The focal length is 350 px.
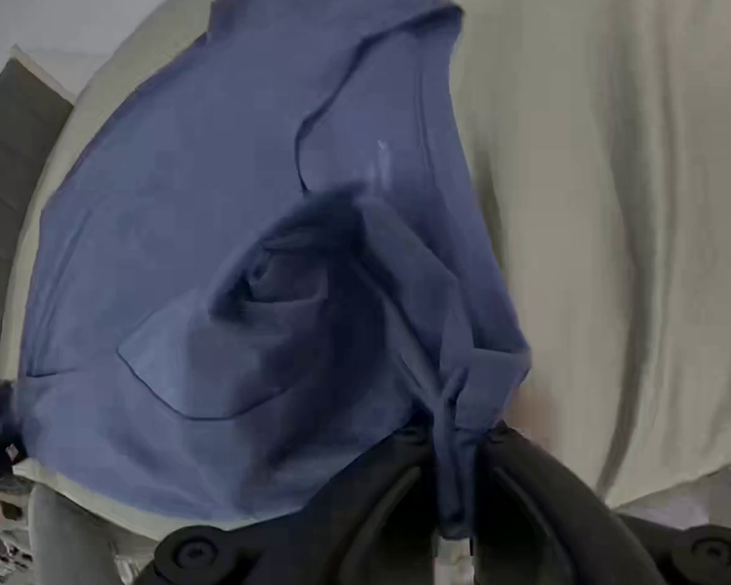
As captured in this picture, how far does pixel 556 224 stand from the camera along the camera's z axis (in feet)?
0.36

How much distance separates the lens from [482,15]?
151mm

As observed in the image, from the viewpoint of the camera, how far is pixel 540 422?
0.10m

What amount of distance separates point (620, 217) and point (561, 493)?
0.10m

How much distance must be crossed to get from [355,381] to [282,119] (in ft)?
0.45

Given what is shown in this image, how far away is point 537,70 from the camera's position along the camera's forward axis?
0.419ft

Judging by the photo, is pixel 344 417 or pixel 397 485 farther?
pixel 344 417

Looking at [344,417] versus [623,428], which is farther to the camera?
[344,417]

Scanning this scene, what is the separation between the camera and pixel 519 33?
0.14m

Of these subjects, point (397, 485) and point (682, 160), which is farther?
point (682, 160)

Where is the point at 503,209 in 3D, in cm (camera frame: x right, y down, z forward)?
(5.0, -3.1, 11.9)

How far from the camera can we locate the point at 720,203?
0.08 meters

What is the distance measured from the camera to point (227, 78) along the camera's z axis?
0.19 metres

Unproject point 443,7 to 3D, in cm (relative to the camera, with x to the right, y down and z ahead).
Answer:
(3.4, -15.9, 15.0)

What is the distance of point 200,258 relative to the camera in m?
0.18

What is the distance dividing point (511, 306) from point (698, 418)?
81 mm

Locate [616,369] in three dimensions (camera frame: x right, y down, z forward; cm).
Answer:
(7.8, 2.7, 9.1)

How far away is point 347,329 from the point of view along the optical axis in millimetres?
134

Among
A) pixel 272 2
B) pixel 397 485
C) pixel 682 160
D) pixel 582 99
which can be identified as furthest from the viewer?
pixel 272 2

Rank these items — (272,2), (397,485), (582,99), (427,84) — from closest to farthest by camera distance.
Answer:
(397,485)
(582,99)
(427,84)
(272,2)

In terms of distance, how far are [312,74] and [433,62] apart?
6.7cm

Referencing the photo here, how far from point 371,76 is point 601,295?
14.6cm

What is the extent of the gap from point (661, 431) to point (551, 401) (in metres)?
0.04
